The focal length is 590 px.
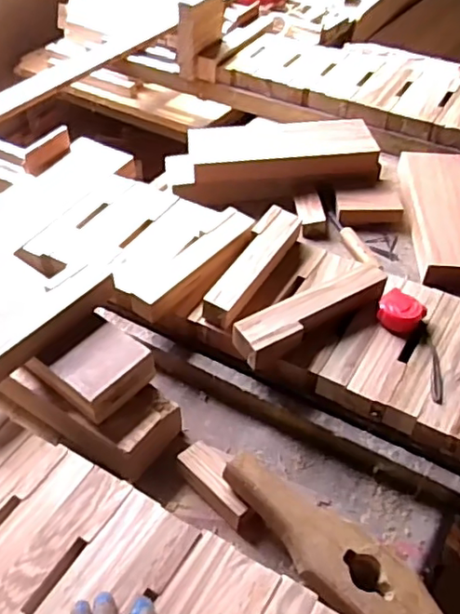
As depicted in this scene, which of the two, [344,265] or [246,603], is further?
[344,265]

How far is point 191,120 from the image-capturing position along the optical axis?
170.8 cm

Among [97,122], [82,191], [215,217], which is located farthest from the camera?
[97,122]

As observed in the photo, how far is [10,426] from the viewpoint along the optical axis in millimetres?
749

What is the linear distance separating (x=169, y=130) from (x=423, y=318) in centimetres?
110.8

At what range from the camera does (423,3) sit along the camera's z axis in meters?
2.57

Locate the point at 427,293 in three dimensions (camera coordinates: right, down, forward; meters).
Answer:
(0.309, -0.021, 0.930)

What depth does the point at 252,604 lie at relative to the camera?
60.0cm

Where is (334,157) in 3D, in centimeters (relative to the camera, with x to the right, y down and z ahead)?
(20.7, -29.5, 118.6)

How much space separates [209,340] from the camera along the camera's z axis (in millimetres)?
892

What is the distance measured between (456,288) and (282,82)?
26.78 inches

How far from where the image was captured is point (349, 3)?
7.043 ft

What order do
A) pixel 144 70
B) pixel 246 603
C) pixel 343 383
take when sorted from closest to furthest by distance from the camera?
pixel 246 603 < pixel 343 383 < pixel 144 70

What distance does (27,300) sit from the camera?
81.5cm

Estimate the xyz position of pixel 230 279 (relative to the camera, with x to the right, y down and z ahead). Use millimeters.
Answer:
(0, -41, 882)

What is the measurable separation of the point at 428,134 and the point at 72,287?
877mm

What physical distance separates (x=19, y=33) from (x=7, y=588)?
1835 millimetres

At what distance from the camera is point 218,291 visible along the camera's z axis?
85.0 centimetres

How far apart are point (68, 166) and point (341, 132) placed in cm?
55.6

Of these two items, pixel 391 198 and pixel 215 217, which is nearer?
pixel 215 217

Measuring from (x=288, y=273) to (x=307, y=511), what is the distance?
40.8 cm

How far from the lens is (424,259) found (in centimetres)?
106.4

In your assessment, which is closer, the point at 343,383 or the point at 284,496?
the point at 284,496
